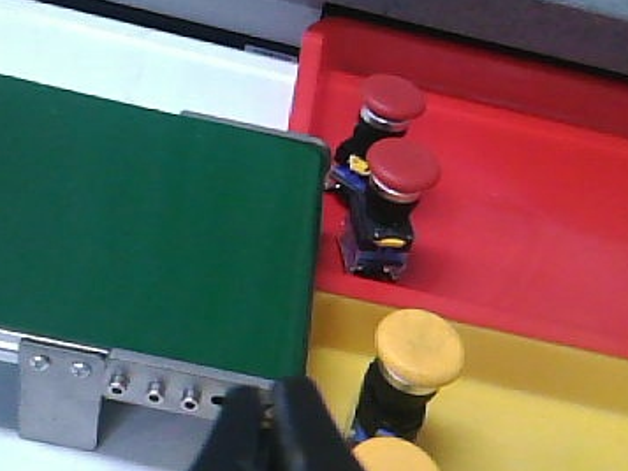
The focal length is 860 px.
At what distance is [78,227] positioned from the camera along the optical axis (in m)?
0.37

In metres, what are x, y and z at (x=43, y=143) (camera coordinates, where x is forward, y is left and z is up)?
(0.395, 0.126, 0.043)

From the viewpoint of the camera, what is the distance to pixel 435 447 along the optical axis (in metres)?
0.42

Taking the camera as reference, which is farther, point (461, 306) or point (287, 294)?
point (461, 306)

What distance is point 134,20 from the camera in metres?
0.60

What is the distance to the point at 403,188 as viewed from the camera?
1.407 ft

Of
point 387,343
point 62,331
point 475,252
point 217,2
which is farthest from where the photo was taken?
point 217,2

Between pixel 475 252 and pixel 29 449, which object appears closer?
pixel 29 449

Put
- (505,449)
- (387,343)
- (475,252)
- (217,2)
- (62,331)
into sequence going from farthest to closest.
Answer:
(217,2), (475,252), (505,449), (387,343), (62,331)

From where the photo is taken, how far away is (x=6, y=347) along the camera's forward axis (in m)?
0.33

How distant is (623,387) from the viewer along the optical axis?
1.464 feet

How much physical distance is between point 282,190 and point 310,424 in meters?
0.32

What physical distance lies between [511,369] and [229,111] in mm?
243

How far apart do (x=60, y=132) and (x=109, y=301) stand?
0.10 meters

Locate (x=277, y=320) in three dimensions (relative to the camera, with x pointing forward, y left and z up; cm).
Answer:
(35.8, 1.5, -3.5)

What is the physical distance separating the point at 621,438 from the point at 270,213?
0.688ft

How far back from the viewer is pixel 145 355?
1.084ft

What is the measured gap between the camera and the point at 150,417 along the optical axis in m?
0.40

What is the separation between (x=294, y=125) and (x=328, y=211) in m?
0.06

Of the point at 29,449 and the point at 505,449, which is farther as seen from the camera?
the point at 505,449

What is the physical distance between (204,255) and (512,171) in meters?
0.28

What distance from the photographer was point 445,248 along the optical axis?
0.51m

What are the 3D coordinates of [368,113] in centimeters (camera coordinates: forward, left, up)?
(47.4, -3.0, 6.7)
